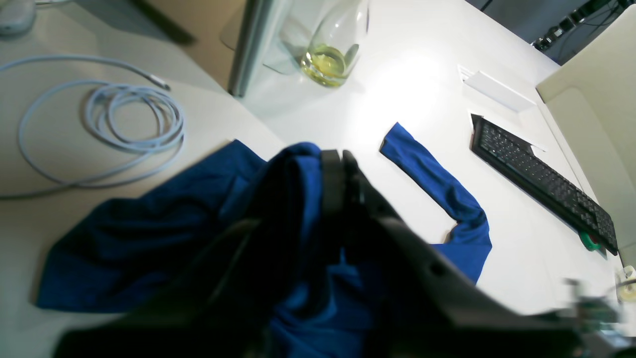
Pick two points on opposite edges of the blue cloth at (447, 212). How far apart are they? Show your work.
Actual size: about 28.5 cm
Edges: (390, 130), (483, 264)
Size in pixels = sqrt((483 - 390)^2 + (264 - 130)^2) = 163 px
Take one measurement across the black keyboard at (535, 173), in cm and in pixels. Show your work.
Actual size: about 44.7 cm
Edges: (474, 127), (615, 234)
Size in pixels = sqrt((615 - 474)^2 + (234 - 127)^2) = 177 px
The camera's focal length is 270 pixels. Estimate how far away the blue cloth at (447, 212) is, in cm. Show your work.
Distance from the camera = focal length * actual size / size in pixels = 270 * 28.5 / 163 = 47.2 cm
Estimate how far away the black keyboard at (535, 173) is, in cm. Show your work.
Distance from the camera = focal length * actual size / size in pixels = 270 * 44.7 / 177 = 68.2 cm
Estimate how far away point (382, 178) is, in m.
0.457
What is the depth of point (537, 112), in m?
0.931
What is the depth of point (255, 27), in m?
0.320
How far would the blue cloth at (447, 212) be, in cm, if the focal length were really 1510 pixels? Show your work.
Distance from the camera = focal length * actual size / size in pixels = 1510 * 28.5 / 163 = 264.0 cm
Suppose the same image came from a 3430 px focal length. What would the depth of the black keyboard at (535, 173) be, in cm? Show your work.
Distance from the camera = focal length * actual size / size in pixels = 3430 * 44.7 / 177 = 866.2 cm
